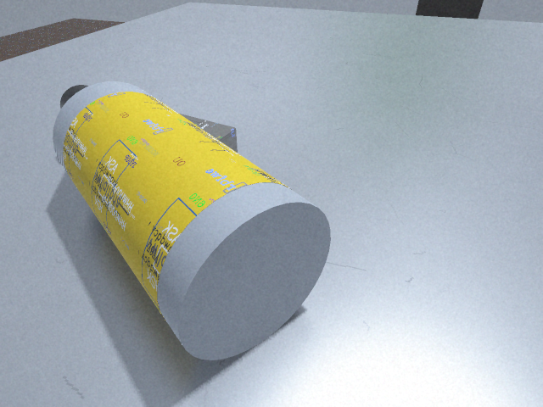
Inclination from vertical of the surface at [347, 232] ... 90 degrees
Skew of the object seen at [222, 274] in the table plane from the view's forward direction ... 39 degrees
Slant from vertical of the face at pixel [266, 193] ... 77 degrees
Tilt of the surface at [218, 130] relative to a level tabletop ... 0 degrees
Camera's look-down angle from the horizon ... 37 degrees
